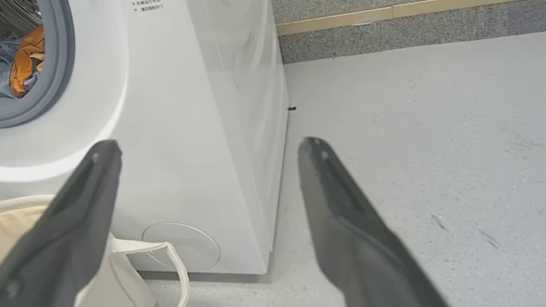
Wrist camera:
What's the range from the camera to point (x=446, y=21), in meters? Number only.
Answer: 1.01
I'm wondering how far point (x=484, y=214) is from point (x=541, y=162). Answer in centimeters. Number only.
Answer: 14
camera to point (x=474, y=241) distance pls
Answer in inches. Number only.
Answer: 26
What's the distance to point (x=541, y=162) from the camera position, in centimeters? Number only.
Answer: 74
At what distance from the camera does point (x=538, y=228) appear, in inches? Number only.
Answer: 26
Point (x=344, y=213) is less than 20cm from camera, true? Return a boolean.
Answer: True
